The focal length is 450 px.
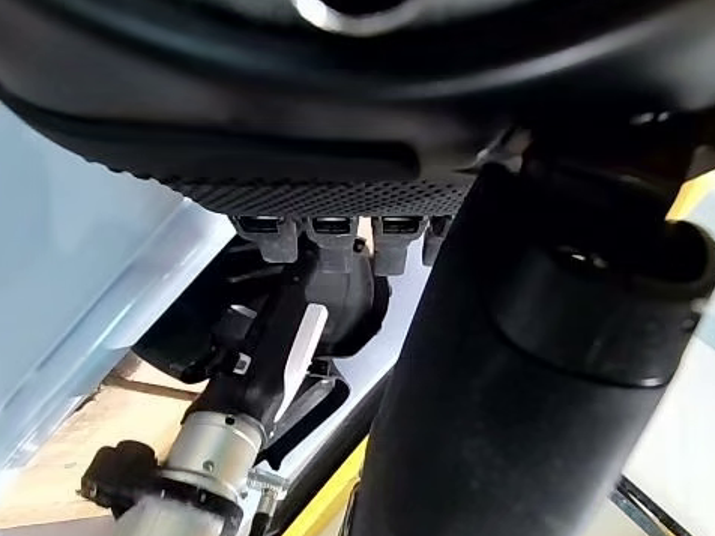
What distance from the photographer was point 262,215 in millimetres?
100

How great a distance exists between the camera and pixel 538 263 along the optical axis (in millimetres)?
61

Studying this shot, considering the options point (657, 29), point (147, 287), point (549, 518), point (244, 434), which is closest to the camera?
point (657, 29)

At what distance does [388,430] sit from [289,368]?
27.5cm

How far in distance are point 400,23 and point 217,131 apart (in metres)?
0.030

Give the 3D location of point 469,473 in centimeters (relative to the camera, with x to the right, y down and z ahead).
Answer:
(1.8, 3.4, 7.2)

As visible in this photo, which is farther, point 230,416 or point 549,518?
point 230,416

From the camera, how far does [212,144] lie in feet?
0.236

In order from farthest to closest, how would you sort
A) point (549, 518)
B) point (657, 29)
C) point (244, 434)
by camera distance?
1. point (244, 434)
2. point (549, 518)
3. point (657, 29)

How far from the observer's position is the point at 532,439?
0.068 m

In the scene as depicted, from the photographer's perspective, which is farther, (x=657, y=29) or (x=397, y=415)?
(x=397, y=415)

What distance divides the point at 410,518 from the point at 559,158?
0.063 m

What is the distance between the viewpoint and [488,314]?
0.066 m

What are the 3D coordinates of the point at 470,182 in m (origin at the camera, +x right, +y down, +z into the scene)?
(0.018, -0.014, 0.075)

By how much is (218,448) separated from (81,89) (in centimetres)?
27.9

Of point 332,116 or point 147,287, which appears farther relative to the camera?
point 147,287

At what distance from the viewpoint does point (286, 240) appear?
117 millimetres

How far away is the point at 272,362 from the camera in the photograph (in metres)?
0.338

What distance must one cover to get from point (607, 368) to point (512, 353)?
0.51 inches

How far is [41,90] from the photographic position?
6.6cm

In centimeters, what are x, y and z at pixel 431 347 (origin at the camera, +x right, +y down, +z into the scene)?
(1.2, 1.3, 7.2)

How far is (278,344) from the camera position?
0.343 meters

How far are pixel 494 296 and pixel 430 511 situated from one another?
0.040 meters
